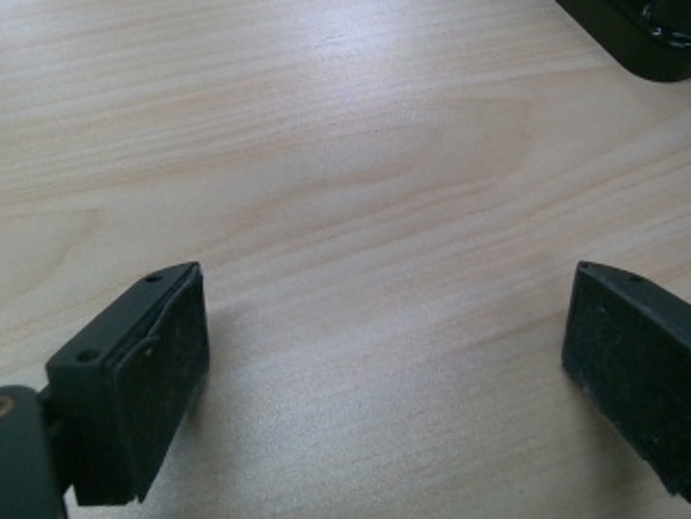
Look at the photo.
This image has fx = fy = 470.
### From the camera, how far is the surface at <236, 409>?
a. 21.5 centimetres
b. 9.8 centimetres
b.

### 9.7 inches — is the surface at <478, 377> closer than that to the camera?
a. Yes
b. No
a.

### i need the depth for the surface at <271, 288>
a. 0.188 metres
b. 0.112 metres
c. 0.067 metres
b.

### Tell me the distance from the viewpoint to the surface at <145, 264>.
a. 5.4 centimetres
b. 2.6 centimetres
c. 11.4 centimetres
c.

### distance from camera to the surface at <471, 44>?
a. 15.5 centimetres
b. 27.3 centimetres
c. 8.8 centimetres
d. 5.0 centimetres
a.

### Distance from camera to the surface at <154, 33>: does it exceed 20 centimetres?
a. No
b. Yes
a.

